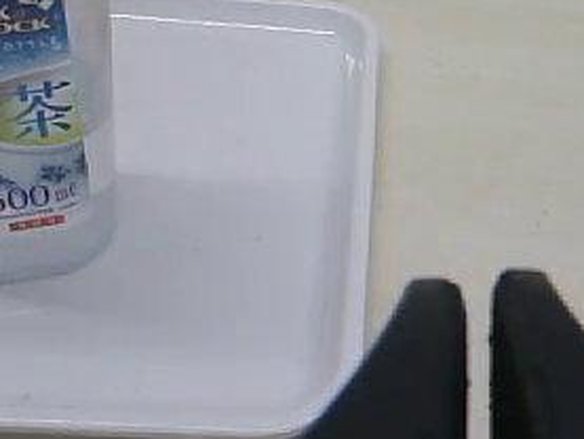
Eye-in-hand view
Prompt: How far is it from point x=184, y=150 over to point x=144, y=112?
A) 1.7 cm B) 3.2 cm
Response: B

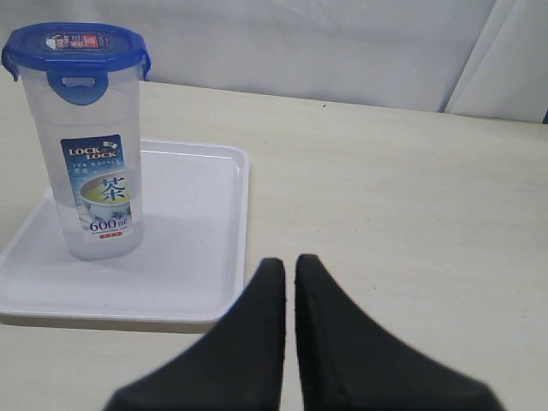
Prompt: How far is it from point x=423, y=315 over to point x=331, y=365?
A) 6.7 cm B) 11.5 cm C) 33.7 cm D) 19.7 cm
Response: C

